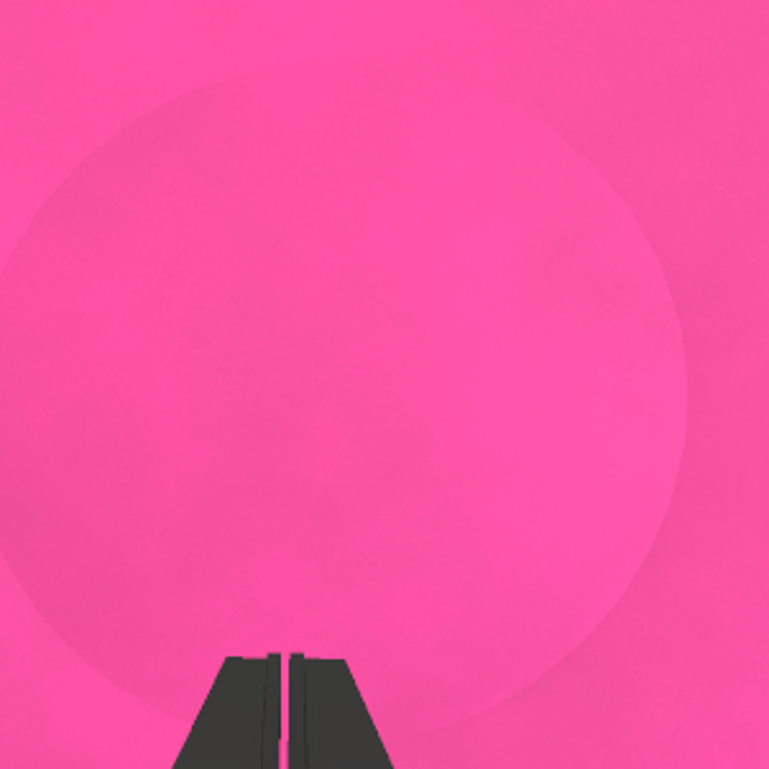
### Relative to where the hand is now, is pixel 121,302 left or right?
Left

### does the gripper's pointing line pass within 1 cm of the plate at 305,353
Nope

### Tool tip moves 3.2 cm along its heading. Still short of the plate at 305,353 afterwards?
Yep

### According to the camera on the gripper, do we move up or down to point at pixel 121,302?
Up

